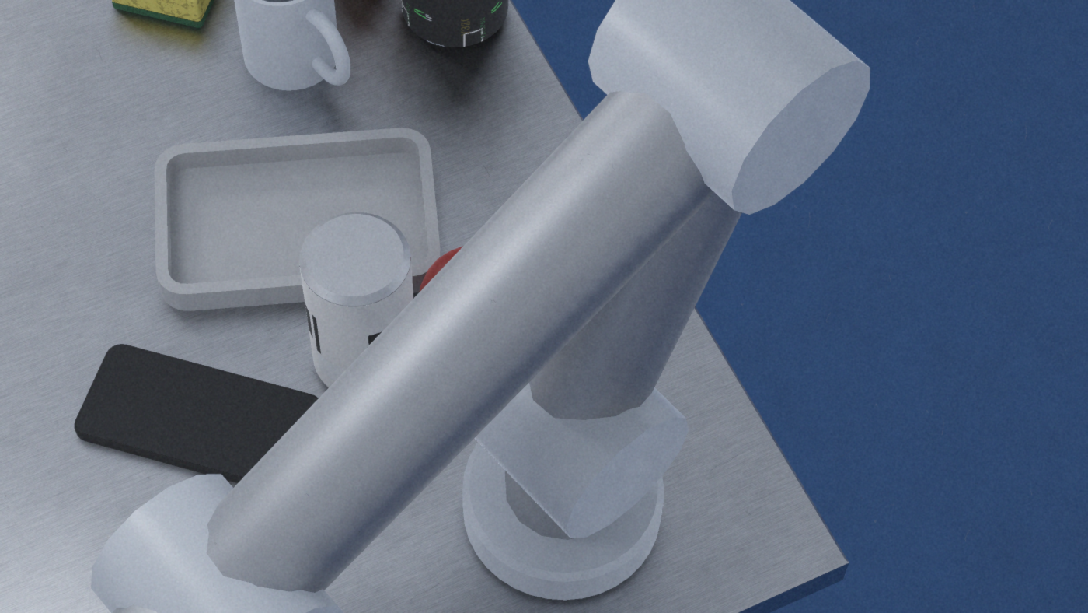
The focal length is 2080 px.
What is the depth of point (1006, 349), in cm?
242.9
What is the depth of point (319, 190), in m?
1.396
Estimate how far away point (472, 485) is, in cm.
124.9
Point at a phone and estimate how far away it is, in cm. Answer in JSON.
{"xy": [186, 412], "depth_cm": 130.0}
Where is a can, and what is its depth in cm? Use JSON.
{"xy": [352, 286], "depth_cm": 121.8}
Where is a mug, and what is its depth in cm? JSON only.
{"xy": [292, 43], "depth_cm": 139.8}
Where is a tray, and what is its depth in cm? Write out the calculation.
Position in the image: (273, 203)
Endpoints: (155, 229), (435, 208)
Apparent span = sqrt((435 - 155)^2 + (229 - 208)^2) = 281 px
Actual span: about 18.3 cm
Depth = focal length * actual span / apparent span = 2080 * 18.3 / 281 = 135.5 cm
